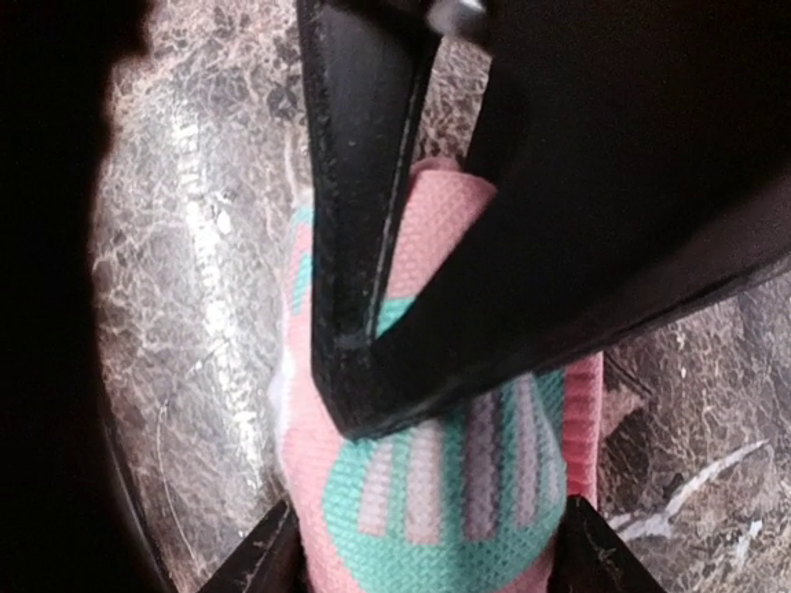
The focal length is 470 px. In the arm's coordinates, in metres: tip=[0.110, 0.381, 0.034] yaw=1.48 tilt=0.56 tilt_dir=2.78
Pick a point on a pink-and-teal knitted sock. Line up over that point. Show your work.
Pink-and-teal knitted sock: at (429, 522)
Where the gripper would land: (432, 499)
Offset right in the image ≈ -0.004 m
Offset up in the image ≈ 0.006 m (as if seen from straight overhead; perspective puts the point's pixel below the landing spot)
Image right, in the arm's axes = (cos(yaw), sin(yaw)) = (cos(1.48), sin(1.48)) = (0.091, 0.996)
Image up, in the arm's axes = (-sin(yaw), cos(yaw)) = (-0.996, 0.091)
Move = offset right · image right + offset up · image up = -0.004 · (0.091, 0.996) + 0.006 · (-0.996, 0.091) = (-0.006, -0.003) m
Goal = tip + move = (0.110, 0.381) + (-0.006, -0.003) = (0.104, 0.378) m
Length of the move = √((-0.006)² + (-0.003)²) = 0.007 m
Lined up before moving (within 0.02 m)? 0.007 < 0.02, so yes
